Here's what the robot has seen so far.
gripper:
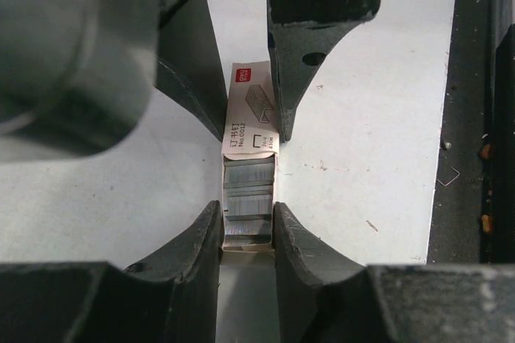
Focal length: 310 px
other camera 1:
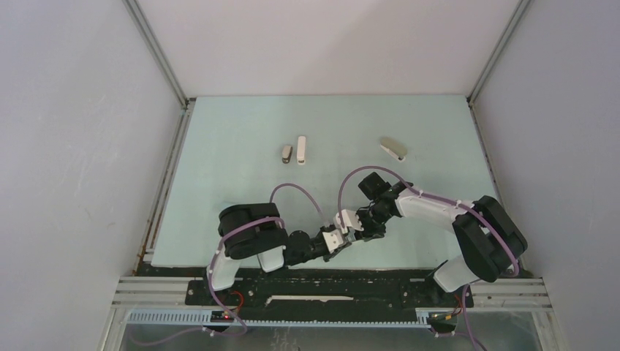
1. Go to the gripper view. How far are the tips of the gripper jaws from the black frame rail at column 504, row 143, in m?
Something like 0.143 m.
